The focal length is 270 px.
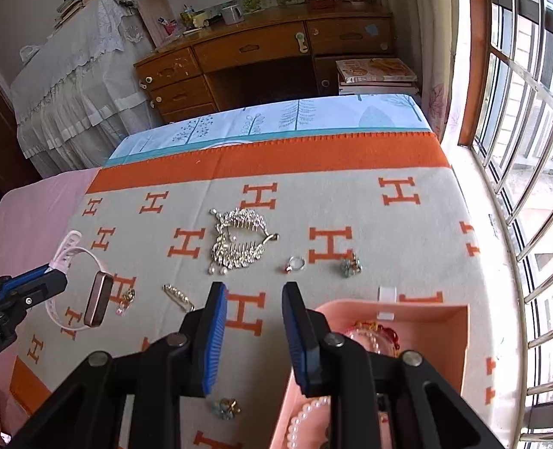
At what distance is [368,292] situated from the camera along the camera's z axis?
0.754 ft

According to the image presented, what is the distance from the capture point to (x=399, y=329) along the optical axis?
19.7cm

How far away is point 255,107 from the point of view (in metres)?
0.482

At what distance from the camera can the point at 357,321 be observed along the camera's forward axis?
0.204 m

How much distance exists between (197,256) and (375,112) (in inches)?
14.06

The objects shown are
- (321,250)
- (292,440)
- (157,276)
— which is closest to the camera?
(292,440)

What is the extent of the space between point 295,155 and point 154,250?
234 millimetres

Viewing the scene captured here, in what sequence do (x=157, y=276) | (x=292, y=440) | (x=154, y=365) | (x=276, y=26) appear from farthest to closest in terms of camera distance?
1. (x=276, y=26)
2. (x=157, y=276)
3. (x=292, y=440)
4. (x=154, y=365)

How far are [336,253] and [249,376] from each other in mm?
146

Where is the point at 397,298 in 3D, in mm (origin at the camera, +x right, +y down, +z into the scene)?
(113, 68, 219)

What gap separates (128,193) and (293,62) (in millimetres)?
978

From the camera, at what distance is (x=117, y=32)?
90.0 centimetres

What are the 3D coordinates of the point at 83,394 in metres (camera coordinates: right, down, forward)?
(-0.051, 0.047, 0.045)

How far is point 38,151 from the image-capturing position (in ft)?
4.584

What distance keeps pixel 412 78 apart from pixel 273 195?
2.236ft

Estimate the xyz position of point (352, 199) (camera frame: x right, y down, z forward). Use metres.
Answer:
(0.089, -0.029, 0.297)

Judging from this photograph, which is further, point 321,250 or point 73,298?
point 73,298

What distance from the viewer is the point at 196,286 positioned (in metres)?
0.274

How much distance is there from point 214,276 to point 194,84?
1.113 m

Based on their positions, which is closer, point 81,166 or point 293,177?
point 293,177

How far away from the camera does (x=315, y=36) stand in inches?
32.22

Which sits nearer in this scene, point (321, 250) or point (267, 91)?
point (321, 250)

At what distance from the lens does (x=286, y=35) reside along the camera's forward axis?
0.836m
